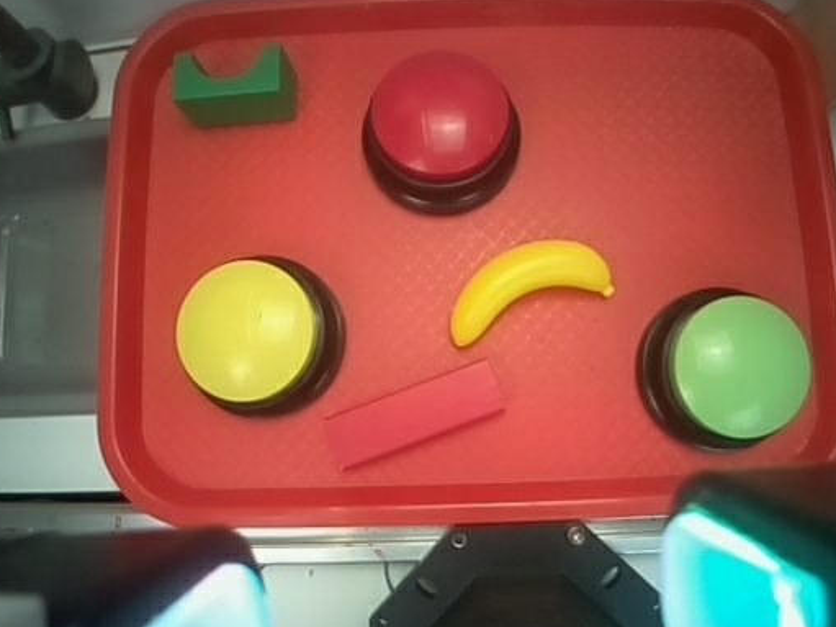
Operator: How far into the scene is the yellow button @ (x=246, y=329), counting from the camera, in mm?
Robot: Approximately 254 mm.
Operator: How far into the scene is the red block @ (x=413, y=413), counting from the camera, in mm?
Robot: Approximately 274 mm.
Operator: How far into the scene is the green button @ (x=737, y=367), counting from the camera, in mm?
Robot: Approximately 257 mm.
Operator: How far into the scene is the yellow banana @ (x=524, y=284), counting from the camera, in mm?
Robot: Approximately 276 mm.
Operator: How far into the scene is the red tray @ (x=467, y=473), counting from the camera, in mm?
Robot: Approximately 285 mm.
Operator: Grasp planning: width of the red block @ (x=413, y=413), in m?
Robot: 0.03 m
